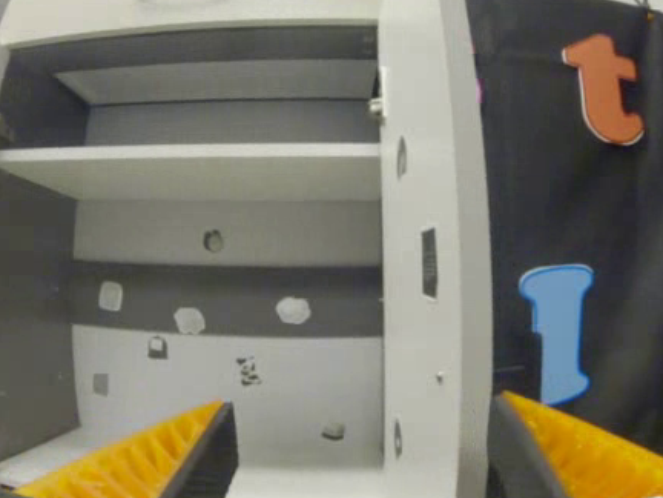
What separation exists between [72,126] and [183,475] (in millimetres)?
714

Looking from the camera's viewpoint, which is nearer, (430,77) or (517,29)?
(430,77)

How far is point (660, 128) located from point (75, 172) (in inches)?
40.78

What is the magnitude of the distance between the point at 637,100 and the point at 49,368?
3.899 ft

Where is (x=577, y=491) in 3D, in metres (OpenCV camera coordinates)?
(0.055, 0.066, 0.092)

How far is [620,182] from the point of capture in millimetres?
817

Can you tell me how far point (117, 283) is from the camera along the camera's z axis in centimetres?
71.0

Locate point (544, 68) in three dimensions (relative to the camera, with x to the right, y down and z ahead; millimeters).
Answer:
(413, -390, 830)

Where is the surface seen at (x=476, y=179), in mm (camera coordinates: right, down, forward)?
(64, -34, 208)

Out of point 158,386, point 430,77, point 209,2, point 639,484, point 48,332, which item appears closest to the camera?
point 639,484

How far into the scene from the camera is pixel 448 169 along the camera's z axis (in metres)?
0.220

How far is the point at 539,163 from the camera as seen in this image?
2.663ft

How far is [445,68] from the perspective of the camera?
21.4cm

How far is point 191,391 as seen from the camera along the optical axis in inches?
27.72

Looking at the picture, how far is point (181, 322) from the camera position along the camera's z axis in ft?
2.336

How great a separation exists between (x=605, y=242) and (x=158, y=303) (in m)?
0.776

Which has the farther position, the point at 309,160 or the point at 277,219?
the point at 277,219

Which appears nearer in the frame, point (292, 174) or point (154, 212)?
point (292, 174)

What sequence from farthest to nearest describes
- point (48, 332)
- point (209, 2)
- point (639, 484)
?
point (48, 332) > point (209, 2) > point (639, 484)

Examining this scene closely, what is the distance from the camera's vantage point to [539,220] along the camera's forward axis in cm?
80.6

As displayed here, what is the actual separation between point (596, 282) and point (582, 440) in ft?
2.638

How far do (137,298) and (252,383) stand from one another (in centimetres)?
22.5

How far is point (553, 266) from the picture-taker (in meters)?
0.801
